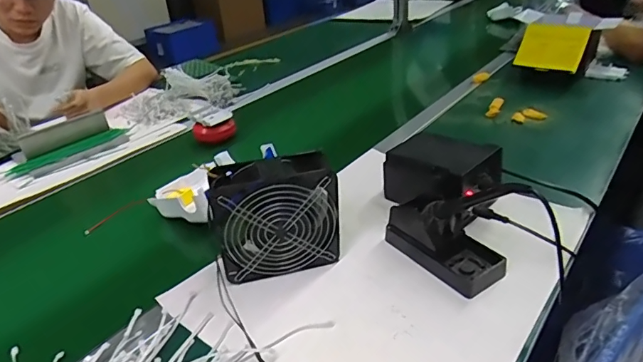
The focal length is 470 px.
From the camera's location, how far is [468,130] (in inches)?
37.30

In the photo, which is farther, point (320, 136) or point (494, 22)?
point (320, 136)

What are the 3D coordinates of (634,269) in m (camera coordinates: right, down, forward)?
(0.817, 0.229, 1.213)

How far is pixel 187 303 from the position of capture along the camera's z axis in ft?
1.855

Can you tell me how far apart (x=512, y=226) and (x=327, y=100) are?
1175mm

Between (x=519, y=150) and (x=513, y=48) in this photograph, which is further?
(x=513, y=48)

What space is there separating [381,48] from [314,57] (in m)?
0.220

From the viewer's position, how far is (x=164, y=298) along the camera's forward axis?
0.567m

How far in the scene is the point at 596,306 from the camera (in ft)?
2.339

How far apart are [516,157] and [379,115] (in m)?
0.817

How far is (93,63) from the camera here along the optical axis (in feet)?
4.179

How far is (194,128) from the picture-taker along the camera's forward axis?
0.951 meters

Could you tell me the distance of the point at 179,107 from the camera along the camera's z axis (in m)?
1.088

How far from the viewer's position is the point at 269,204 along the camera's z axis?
1.789 ft

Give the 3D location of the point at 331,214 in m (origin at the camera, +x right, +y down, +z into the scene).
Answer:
(0.012, 0.041, 0.572)

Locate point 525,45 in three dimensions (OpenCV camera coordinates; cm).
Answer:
(49.8, -33.1, 113.6)

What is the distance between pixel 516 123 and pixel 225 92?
643 mm

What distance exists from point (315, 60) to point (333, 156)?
0.482m

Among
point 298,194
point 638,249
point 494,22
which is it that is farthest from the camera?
point 494,22

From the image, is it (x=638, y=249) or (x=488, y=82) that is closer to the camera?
(x=488, y=82)

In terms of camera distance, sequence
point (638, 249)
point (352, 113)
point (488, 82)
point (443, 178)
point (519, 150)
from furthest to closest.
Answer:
point (352, 113), point (638, 249), point (488, 82), point (519, 150), point (443, 178)

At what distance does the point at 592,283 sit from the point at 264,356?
1.107 metres

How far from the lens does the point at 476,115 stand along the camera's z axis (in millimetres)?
940
